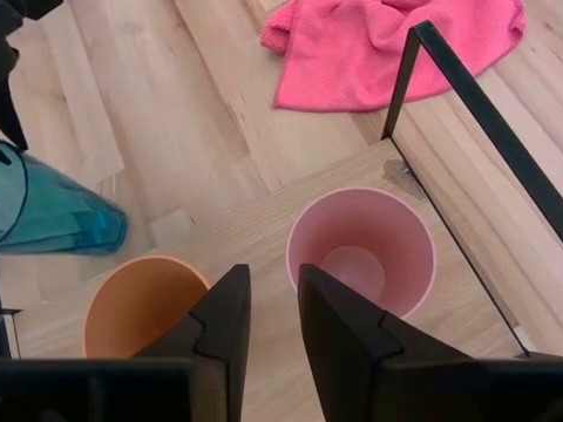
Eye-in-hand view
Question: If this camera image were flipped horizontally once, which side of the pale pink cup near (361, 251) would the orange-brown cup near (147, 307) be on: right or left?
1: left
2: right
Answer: 2

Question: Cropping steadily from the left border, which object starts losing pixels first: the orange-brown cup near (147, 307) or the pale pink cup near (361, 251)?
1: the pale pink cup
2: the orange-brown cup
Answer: 2

